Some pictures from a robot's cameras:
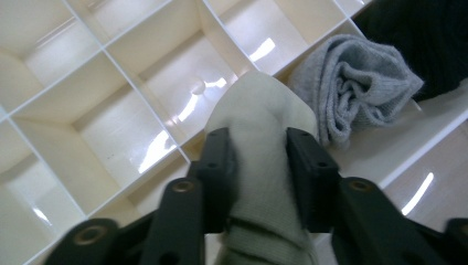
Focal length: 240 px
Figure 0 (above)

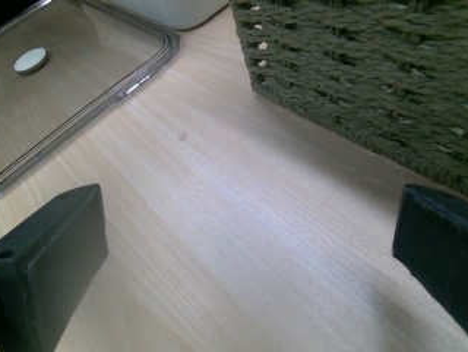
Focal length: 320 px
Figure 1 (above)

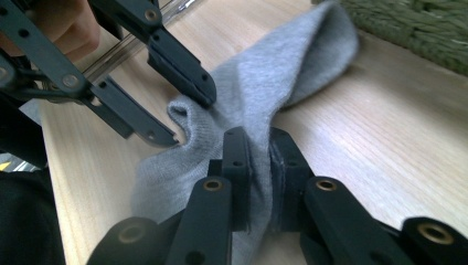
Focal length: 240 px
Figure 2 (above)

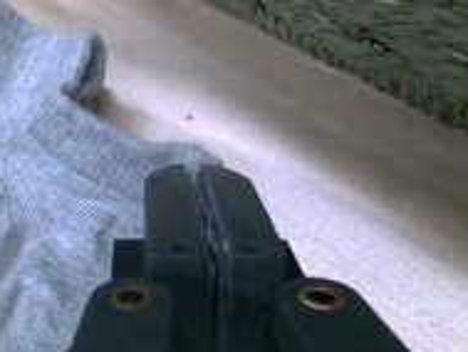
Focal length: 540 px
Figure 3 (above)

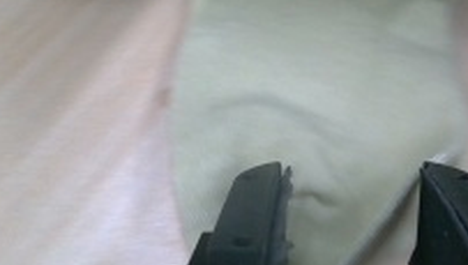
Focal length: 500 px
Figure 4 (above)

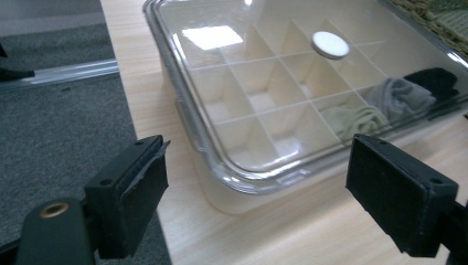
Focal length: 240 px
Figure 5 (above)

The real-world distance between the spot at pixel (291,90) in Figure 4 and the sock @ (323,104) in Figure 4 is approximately 0.9 centimeters.
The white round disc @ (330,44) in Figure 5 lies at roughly 21.7 centimeters from the camera.
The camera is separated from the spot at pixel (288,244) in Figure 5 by 19.3 centimeters.
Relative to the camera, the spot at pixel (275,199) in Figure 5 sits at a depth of 21.2 centimeters.
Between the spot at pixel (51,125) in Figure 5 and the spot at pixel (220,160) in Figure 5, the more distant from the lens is the spot at pixel (51,125) in Figure 5.
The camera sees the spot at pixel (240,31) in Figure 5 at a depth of 28.2 centimeters.
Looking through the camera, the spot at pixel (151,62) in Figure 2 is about 12.4 centimeters away.
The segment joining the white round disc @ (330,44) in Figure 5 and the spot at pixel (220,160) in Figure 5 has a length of 15.8 centimeters.
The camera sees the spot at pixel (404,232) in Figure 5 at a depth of 7.0 centimeters.
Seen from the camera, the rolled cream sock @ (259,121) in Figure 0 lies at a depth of 9.3 centimeters.
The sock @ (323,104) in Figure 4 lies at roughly 12.3 centimeters from the camera.
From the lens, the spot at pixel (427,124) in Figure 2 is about 9.7 centimeters away.
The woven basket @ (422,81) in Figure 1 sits 11.0 centimeters from the camera.
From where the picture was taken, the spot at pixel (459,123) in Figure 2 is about 9.3 centimeters away.
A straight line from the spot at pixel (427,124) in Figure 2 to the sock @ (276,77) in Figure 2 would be 6.5 centimeters long.
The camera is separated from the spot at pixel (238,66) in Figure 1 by 21.9 centimeters.
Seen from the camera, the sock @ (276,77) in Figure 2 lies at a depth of 9.7 centimeters.
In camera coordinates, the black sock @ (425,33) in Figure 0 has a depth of 10.9 centimeters.
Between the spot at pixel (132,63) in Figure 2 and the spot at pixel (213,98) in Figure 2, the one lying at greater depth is the spot at pixel (132,63) in Figure 2.
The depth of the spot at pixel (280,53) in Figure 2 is 9.9 centimeters.
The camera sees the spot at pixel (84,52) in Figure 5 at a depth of 117.1 centimeters.
